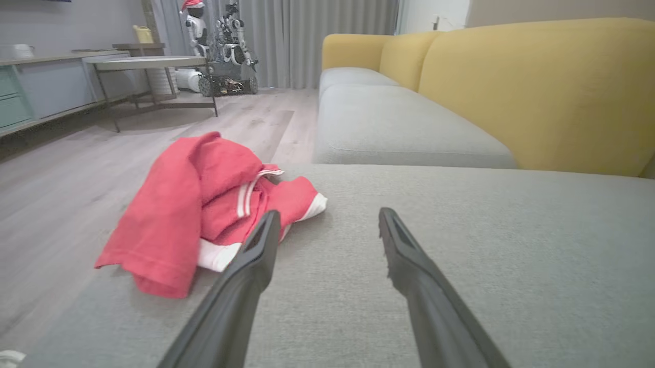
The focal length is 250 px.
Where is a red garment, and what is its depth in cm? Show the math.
Pixel: (205, 197)
Edges: (164, 296), (251, 152)
Apparent span = sqrt((251 - 164)^2 + (296 - 152)^2) = 168 px
True span: about 18.6 cm
Depth = focal length * true span / apparent span = 250 * 18.6 / 168 = 27.7 cm
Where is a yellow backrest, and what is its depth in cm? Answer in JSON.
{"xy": [546, 81], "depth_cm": 63.6}
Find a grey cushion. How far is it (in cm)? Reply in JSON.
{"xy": [535, 238], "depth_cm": 28.8}
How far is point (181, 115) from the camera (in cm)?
214.7
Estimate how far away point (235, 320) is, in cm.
6.5
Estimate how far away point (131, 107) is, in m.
2.31
